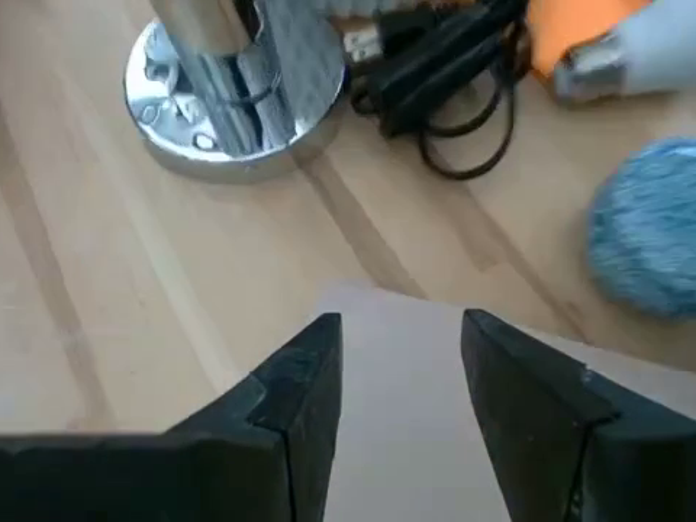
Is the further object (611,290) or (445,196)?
(445,196)

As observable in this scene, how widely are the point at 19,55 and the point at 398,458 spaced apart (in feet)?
0.863

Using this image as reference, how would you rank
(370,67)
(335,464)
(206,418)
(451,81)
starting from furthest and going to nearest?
(370,67) → (451,81) → (335,464) → (206,418)

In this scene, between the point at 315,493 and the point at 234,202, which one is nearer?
the point at 315,493

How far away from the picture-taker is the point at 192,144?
200mm

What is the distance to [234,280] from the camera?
0.192 meters

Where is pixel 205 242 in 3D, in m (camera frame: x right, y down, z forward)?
(-0.060, -0.008, 0.199)

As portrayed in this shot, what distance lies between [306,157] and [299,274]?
0.054 meters

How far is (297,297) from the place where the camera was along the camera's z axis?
0.188m

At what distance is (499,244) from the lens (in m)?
0.193

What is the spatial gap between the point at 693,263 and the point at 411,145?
117 mm

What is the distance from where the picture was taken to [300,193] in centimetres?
20.4

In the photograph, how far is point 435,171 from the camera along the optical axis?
20.5cm

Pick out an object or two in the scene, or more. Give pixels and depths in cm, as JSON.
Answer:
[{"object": "silvery round fitting", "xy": [232, 80], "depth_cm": 18.4}, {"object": "pale flat sheet", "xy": [398, 421], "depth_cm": 17.1}]

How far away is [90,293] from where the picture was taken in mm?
193

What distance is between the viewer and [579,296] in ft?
0.602

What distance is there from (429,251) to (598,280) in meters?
0.068

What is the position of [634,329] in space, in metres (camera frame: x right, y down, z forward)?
(0.111, 0.027, 0.178)
